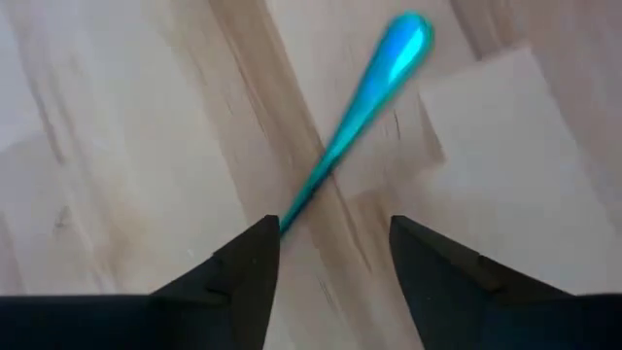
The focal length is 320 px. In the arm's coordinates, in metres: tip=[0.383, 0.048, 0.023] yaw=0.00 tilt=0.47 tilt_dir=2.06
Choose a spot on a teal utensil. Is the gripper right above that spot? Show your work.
Teal utensil: pixel (404, 47)
Going straight down, the gripper lands at: (348, 223)
Error right in the picture ≈ 0.023 m
Error up in the picture ≈ 0.071 m
Picture right, in the arm's axes = (cos(yaw), sin(yaw)) = (cos(0.00), sin(0.00)) = (1.000, 0.000)
Picture up, in the arm's axes = (-sin(yaw), cos(yaw)) = (0.000, 1.000)
Move = error right * picture right + error up * picture up = 0.023 * (1.000, 0.000) + 0.071 * (0.000, 1.000) = (0.023, 0.071) m
Goal = tip + move = (0.383, 0.048) + (0.023, 0.071) = (0.406, 0.119) m
Distance to move = sqrt(0.023^2 + 0.071^2) = 0.075 m
Lined up (within 0.02 m)? 0.075 >= 0.02, so no
